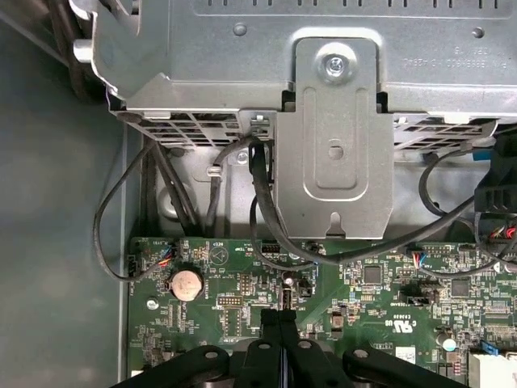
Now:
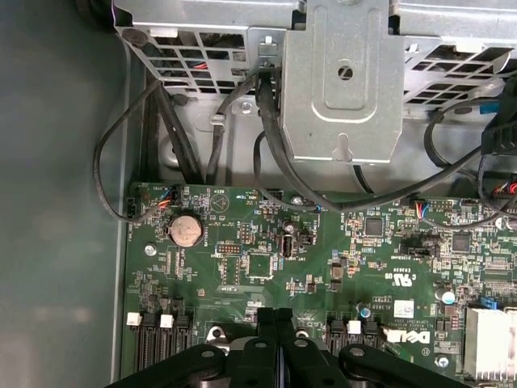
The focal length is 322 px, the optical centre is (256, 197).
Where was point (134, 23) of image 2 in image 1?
[128, 108]
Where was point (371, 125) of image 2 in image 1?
[363, 203]
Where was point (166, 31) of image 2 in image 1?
[160, 114]
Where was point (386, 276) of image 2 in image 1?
[386, 323]
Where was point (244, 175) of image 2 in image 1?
[242, 225]
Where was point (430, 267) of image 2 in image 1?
[430, 312]
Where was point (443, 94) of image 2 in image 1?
[435, 144]
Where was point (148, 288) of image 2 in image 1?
[151, 342]
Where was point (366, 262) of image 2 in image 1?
[366, 310]
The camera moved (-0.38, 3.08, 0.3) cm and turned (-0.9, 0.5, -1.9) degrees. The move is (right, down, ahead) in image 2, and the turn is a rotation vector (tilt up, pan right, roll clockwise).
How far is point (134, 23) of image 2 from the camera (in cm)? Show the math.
Same point in image 1: (128, 108)
Lens distortion: small
Without the rotation = (128, 108) rotated by (0.9, -0.5, 1.9) degrees = (127, 98)
Disparity in y = 98 - 23 = 75 px
Pixels from centre = 98 - 197 = -99 px
Depth = (focal length * move down - pixels from centre * move ahead) / disparity = (322 * 3.08 - (-99) * 0.3) / 75 = (991.76 - (-29.7)) / 75 = 1021.46 / 75 = 13.6 cm
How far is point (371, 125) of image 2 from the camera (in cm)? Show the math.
Same point in image 1: (363, 203)
Lens distortion: small
Without the rotation = (363, 203) rotated by (0.9, -0.5, 1.9) degrees = (360, 201)
Disparity in y = 201 - 125 = 76 px
Pixels from centre = 201 - 197 = 4 px
Depth = (focal length * move down - pixels from centre * move ahead) / disparity = (322 * 3.08 - 4 * 0.3) / 76 = (991.76 - 1.2) / 76 = 990.56 / 76 = 13.0 cm
